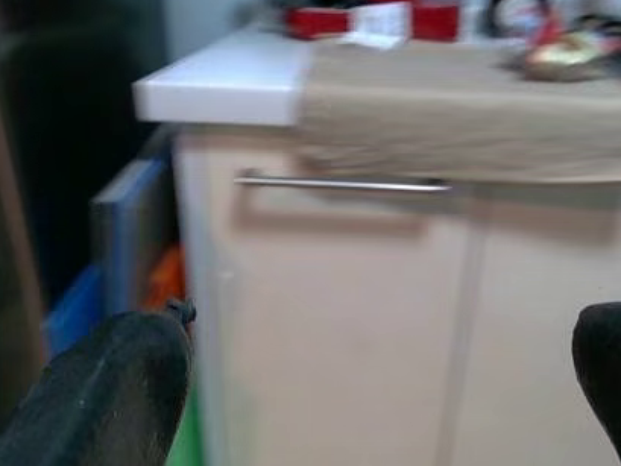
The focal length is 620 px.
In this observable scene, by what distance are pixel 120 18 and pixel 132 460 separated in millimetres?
914

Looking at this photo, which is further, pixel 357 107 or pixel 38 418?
pixel 357 107

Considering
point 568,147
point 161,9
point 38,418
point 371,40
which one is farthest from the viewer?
point 161,9

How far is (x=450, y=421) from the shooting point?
73.7 cm

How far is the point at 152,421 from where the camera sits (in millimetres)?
86

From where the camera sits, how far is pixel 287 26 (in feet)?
2.96

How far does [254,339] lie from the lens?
2.335 ft

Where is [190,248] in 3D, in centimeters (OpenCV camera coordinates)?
(-12.9, 1.7, 67.0)

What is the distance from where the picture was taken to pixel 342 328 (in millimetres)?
694

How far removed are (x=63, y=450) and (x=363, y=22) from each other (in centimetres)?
87.0

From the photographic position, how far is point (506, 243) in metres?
0.63

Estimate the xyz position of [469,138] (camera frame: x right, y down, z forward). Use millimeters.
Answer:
(145, -85, 561)

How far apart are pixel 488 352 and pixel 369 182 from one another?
25.2 cm

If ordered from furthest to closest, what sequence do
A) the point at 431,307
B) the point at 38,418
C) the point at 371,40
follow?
the point at 371,40, the point at 431,307, the point at 38,418

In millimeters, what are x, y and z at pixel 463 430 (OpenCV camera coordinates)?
(188, 243, 742)

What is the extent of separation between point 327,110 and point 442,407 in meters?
0.39

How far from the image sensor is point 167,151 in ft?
2.13

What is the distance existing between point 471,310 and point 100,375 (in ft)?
2.08

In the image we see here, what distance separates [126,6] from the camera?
90.9 cm

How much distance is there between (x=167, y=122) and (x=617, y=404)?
58.0 centimetres

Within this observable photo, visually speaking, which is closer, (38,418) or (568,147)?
(38,418)

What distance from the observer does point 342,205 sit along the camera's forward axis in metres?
0.63

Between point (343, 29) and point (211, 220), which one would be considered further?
point (343, 29)
